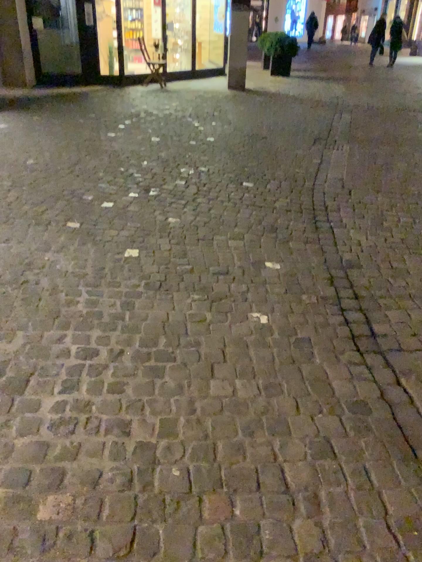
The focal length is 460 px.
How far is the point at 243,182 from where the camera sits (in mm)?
4215

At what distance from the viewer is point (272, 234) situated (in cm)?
323

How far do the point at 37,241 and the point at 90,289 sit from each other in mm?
696

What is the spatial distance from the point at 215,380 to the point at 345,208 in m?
2.37

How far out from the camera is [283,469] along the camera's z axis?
153cm

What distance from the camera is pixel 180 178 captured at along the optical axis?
4.20 meters

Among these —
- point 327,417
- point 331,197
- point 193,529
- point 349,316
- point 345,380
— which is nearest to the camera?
point 193,529

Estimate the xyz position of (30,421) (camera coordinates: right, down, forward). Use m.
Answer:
(-0.63, 0.51, 1.63)

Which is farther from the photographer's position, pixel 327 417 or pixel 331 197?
pixel 331 197

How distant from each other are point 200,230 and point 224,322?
1111 mm

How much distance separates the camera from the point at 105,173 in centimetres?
417

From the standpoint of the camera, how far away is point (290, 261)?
114 inches

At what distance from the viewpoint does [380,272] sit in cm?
281

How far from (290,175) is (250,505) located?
11.7ft

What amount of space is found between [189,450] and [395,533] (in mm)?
670

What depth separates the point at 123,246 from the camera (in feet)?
9.54

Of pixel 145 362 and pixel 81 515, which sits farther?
pixel 145 362

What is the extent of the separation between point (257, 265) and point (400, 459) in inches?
56.5

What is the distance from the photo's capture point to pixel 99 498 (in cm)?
139

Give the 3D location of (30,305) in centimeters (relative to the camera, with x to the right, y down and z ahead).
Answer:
(-87, 15, 226)

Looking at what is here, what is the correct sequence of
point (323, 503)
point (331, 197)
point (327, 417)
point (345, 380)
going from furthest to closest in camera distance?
point (331, 197) > point (345, 380) > point (327, 417) > point (323, 503)

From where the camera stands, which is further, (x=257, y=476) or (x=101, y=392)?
(x=101, y=392)

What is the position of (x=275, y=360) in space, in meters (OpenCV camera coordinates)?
(0.28, 0.37, 2.03)
